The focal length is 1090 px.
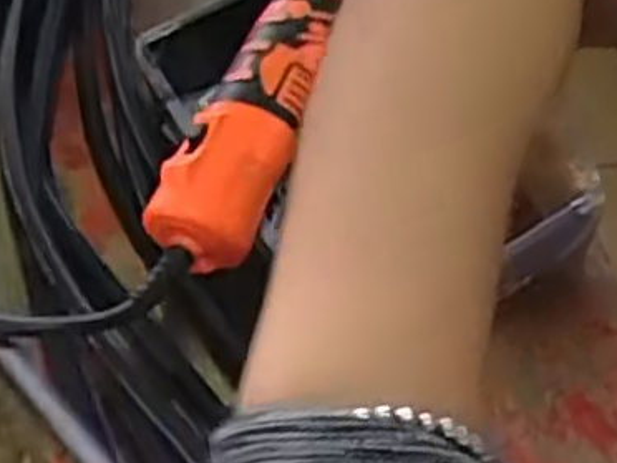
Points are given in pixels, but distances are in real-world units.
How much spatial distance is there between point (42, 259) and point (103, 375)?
70mm

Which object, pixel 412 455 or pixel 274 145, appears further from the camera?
pixel 274 145

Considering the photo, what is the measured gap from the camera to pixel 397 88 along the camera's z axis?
0.949 ft

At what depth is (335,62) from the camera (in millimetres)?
297

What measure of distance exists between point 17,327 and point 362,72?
0.545 ft

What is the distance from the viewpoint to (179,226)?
0.422 meters

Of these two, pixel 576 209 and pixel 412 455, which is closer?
pixel 412 455

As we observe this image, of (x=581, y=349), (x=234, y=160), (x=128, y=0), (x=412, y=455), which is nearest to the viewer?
(x=412, y=455)

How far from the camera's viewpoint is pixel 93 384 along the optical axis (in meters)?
0.439

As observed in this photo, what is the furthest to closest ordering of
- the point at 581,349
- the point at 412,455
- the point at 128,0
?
the point at 128,0
the point at 581,349
the point at 412,455

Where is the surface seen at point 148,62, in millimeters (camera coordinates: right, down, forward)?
(-77, -82, 525)

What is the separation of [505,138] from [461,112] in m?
0.014

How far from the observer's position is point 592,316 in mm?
493

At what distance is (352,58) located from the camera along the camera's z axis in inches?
11.58

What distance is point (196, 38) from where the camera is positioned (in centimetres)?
54.0

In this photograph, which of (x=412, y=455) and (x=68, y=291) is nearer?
(x=412, y=455)

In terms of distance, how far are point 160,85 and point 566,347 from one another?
0.221 metres

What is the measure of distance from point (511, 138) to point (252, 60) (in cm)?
18.8

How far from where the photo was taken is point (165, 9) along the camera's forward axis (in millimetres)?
634

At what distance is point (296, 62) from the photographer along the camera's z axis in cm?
46.5

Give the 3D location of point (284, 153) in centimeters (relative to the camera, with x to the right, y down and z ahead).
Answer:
(-1.0, -3.2, 45.2)

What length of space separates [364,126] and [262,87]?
17.4 centimetres

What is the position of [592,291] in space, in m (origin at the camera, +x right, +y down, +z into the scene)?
(0.129, 0.027, 0.497)
